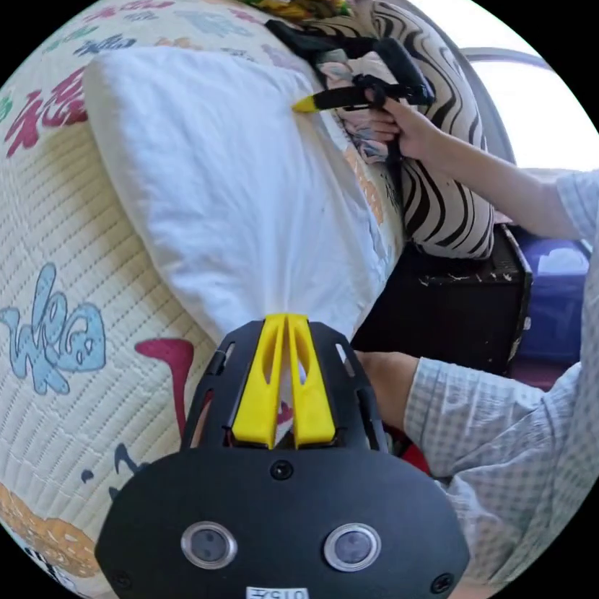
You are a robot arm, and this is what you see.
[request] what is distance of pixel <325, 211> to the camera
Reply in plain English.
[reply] Relative to the camera, pixel <325, 211> sits at a depth of 237 mm.
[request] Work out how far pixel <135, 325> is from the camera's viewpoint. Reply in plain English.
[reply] The estimated depth of pixel <135, 325> from the camera is 106 mm.
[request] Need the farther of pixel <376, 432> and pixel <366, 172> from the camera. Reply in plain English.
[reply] In terms of distance to the camera, between pixel <376, 432> and pixel <366, 172> the larger belongs to pixel <366, 172>.
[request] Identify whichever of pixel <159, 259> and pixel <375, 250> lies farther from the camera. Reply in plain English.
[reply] Comparing pixel <375, 250> and pixel <159, 259>, the more distant object is pixel <375, 250>.
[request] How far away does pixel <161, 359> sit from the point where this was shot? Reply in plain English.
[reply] The distance between the lens and pixel <161, 359> is 117 mm.
